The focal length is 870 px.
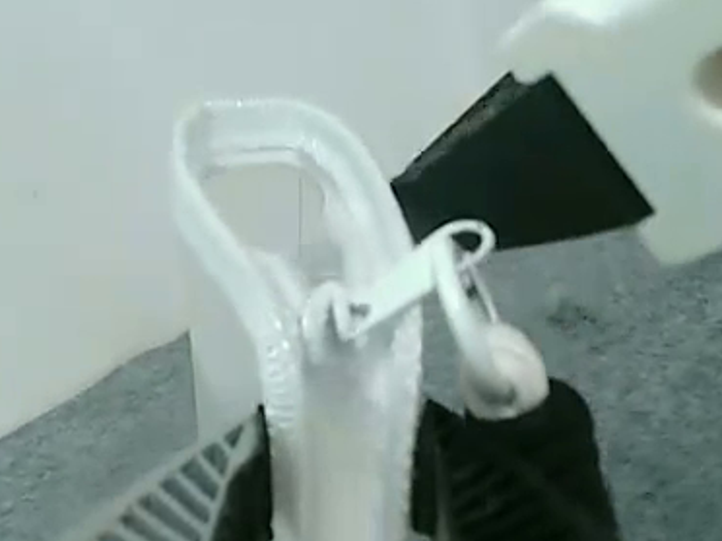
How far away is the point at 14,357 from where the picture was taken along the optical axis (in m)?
0.49

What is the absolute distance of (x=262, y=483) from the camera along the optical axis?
0.407 feet

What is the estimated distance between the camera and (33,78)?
47.5 centimetres

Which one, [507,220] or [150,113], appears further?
[150,113]

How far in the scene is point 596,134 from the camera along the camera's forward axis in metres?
0.12

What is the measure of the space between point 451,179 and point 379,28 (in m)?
0.52

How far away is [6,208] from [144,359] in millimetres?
114

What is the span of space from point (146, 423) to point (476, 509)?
370 mm

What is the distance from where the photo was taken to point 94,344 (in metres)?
0.52

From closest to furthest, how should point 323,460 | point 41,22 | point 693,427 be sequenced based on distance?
point 323,460, point 693,427, point 41,22

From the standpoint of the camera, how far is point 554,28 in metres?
0.11

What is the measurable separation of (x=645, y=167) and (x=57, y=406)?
435 mm

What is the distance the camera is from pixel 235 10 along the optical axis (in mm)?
551

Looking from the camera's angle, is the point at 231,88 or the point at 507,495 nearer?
the point at 507,495

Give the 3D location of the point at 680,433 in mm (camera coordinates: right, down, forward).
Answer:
(127, 65, 348)

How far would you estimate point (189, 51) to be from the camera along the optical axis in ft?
1.75

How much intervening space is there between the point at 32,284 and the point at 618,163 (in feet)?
1.44

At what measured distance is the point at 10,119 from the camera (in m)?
0.47

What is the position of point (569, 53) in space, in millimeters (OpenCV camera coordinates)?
(26, -27, 111)

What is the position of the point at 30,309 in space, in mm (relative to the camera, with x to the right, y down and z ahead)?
(-188, 22, 498)

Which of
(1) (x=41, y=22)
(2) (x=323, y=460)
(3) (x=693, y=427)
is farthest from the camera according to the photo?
(1) (x=41, y=22)

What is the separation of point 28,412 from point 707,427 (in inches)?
13.90
